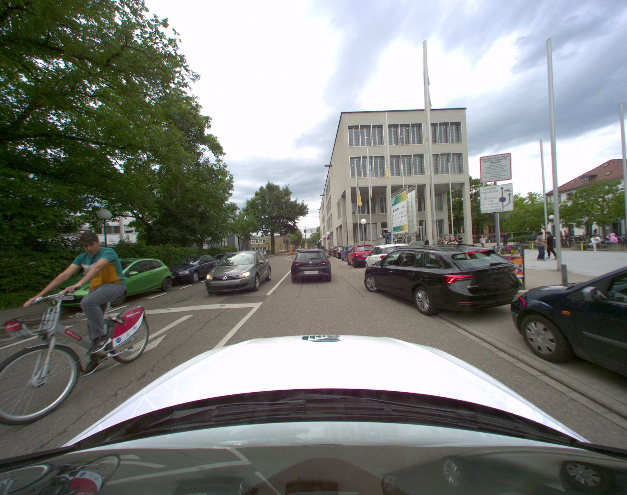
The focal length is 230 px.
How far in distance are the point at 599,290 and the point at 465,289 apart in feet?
6.10

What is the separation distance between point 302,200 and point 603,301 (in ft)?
188

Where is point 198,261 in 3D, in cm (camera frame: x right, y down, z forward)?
(-659, 84, 1295)

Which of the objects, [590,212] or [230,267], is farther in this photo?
[590,212]

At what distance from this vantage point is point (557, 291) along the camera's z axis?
277 cm

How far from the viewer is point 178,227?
20.2 meters

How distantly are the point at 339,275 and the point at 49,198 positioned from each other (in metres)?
12.9

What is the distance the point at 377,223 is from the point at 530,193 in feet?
252

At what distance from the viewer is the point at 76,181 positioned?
12582 millimetres

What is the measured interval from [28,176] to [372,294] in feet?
45.8

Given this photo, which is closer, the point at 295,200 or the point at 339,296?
the point at 339,296

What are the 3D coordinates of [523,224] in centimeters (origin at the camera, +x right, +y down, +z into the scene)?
(2439, -254, 2779)

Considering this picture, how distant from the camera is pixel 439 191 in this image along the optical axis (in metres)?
36.8

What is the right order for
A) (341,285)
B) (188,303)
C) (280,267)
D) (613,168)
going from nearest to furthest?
(188,303) < (341,285) < (280,267) < (613,168)

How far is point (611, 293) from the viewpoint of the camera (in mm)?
2367

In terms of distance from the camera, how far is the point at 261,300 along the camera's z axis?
22.1 feet

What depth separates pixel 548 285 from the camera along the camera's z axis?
9.70ft

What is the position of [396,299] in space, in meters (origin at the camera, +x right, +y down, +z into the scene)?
(2.15, 1.44, 6.41)

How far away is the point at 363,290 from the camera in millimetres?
7966

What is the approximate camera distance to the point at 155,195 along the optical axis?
56.9 ft

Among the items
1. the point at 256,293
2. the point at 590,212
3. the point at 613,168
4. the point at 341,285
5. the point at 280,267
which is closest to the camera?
the point at 256,293

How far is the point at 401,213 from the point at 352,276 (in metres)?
8.91

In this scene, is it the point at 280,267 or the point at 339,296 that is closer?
the point at 339,296
